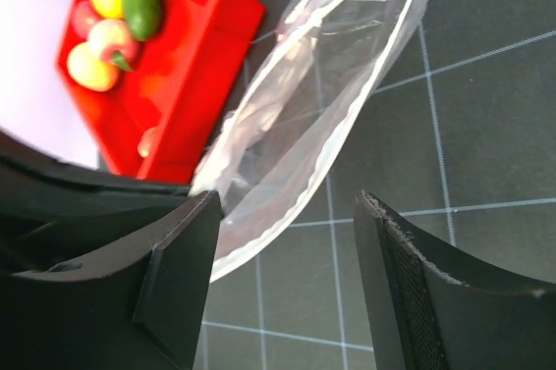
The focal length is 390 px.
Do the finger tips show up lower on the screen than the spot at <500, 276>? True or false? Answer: false
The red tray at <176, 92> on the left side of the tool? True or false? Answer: true
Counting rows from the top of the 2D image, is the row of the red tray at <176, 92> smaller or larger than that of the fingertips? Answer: smaller
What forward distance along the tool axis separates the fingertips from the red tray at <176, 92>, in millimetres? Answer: 237 mm
